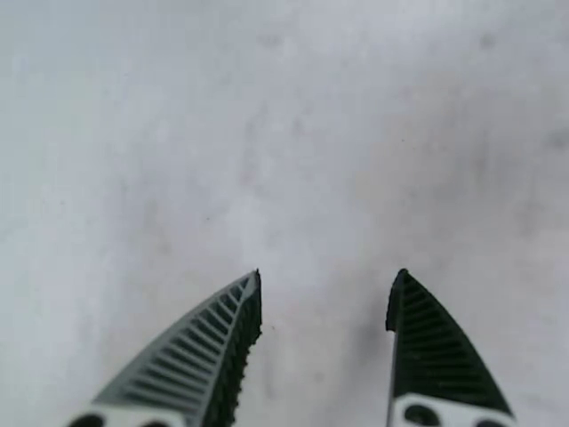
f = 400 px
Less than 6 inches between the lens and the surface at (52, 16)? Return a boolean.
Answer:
false
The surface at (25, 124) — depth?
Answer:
Approximately 8.7 inches.
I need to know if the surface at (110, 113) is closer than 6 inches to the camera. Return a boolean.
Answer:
false
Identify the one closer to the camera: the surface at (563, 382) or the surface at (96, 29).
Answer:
The surface at (563, 382) is nearer.
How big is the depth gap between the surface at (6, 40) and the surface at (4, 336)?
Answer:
It's 1.6 inches farther away.
